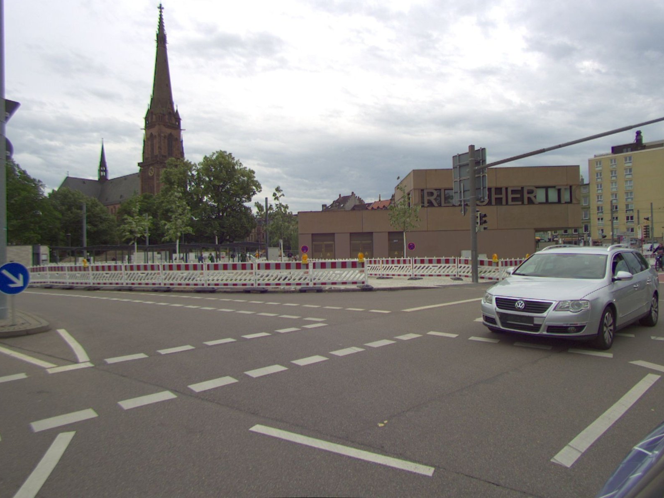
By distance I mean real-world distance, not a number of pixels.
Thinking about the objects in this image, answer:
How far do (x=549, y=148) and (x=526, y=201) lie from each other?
1670cm

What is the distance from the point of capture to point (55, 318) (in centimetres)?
905

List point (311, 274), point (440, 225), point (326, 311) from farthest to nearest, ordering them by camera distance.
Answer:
point (440, 225) > point (311, 274) > point (326, 311)

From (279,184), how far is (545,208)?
68.5 feet

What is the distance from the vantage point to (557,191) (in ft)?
107

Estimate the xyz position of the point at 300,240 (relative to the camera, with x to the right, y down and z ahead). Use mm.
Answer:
(-2491, -679, 32161)

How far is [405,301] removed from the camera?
37.3 feet

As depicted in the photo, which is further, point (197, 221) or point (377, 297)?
point (197, 221)

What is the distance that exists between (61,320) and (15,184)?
83.7 metres

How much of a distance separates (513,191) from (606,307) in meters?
28.8

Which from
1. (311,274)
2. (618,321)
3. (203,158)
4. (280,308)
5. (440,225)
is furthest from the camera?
(203,158)

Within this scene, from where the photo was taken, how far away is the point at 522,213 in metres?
32.3

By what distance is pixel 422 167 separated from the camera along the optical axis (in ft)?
106

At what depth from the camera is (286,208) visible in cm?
2560

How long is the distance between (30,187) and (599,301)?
92260 mm

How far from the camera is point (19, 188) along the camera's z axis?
7480cm

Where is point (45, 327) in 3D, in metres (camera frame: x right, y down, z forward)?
(-5.32, 1.41, 7.47)

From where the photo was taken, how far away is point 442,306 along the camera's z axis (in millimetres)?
10421

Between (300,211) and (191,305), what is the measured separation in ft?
70.2

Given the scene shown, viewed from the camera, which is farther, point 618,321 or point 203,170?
point 203,170

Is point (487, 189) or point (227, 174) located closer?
point (487, 189)

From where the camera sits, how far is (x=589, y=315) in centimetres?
585

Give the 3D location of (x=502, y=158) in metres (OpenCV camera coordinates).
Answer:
(7.42, -3.78, 18.20)
